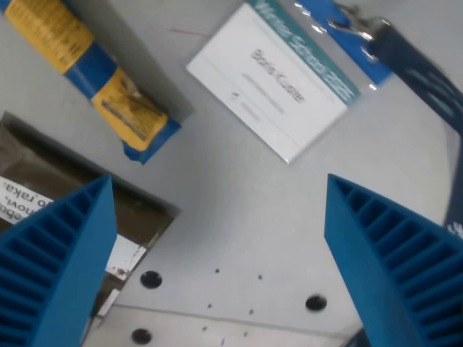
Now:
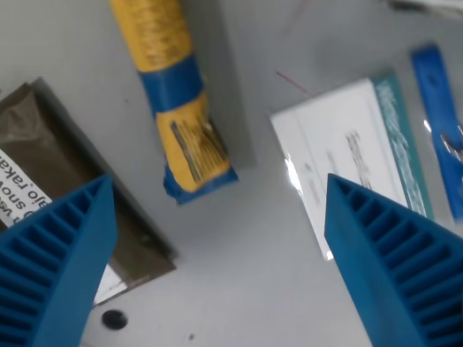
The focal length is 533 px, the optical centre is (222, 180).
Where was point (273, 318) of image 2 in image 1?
[273, 229]
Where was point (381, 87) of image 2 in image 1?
[258, 5]
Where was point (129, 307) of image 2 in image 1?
[156, 265]
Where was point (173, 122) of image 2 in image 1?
[102, 101]
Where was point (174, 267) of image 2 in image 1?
[173, 218]
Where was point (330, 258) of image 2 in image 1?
[291, 161]
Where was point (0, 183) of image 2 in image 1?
[14, 203]
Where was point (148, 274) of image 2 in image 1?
[155, 231]
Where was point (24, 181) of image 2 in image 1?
[30, 195]
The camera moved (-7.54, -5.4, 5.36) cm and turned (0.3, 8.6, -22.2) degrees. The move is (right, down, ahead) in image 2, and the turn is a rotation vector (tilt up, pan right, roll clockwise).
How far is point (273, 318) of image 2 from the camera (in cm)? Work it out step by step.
In image 1: (273, 229)
Lens distortion: small
Corrected for the turn = (273, 229) rotated by (-0.3, -8.6, 22.2) degrees = (172, 232)
Shift in x = 172 - 273 = -101 px
Pixels from centre = 172 - 222 = -50 px
Depth = (focal length * move right - pixels from centre * move ahead) / shift = (533 * (-7.54) - (-50) * 5.36) / (-101) = (-4018.82 - (-268)) / (-101) = -3750.82 / (-101) = 37.1 cm
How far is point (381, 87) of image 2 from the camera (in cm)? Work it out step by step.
In image 1: (258, 5)
Lens distortion: small
Corrected for the turn = (258, 5) rotated by (-0.3, -8.6, 22.2) degrees = (242, 21)
Shift in x = 242 - 381 = -139 px
Pixels from centre = 242 - 222 = 20 px
Depth = (focal length * move right - pixels from centre * move ahead) / shift = (533 * (-7.54) - 20 * 5.36) / (-139) = (-4018.82 - 107.2) / (-139) = -4126.02 / (-139) = 29.7 cm
